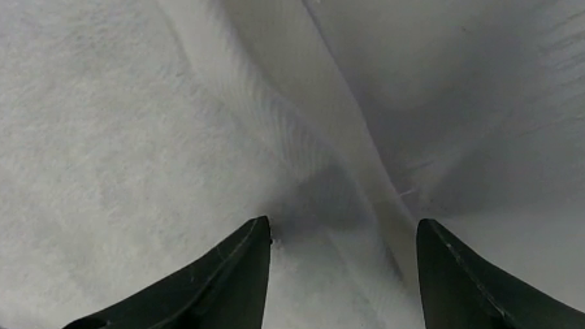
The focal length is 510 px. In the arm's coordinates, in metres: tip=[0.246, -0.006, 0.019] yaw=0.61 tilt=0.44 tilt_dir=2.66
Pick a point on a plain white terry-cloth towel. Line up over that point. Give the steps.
Plain white terry-cloth towel: pixel (112, 69)
Where the gripper would land: (347, 219)
Gap right in the image ≈ -0.071 m
Gap up in the image ≈ 0.041 m
Image right, in the arm's axes = (cos(yaw), sin(yaw)) = (cos(0.61), sin(0.61)) = (0.820, 0.573)
Image up, in the arm's axes = (-sin(yaw), cos(yaw)) = (-0.573, 0.820)
Move = gap right × image right + gap up × image up = -0.071 × (0.820, 0.573) + 0.041 × (-0.573, 0.820) = (-0.082, -0.007) m
New position = tip + move = (0.246, -0.006) + (-0.082, -0.007) = (0.164, -0.013) m
Distance to move = √((-0.082)² + (-0.007)²) = 0.082 m
Lined up before the move (within 0.02 m)? 0.082 ≥ 0.02, so no
